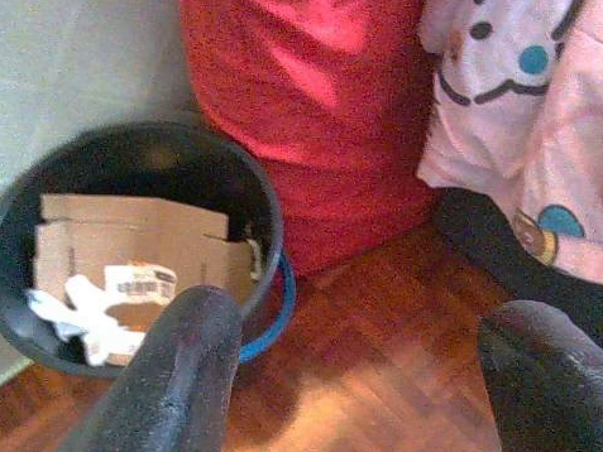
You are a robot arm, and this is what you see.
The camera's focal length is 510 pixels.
**Do you think the barcode label is too wide for the gripper fingers if they open to 70 millimetres? Write 1 for yes and 0 for no.**
0

**If the cardboard box at column 89, row 232 marks the destination, how far should the barcode label at column 137, row 283 travel left/right, up/down and forward/back as the camera sees it?**
Left by 42 millimetres, up by 58 millimetres, back by 40 millimetres

**Which way along the image's horizontal axis does the blue handle need to go to meet the barcode label? Reply with left or right.**
Left

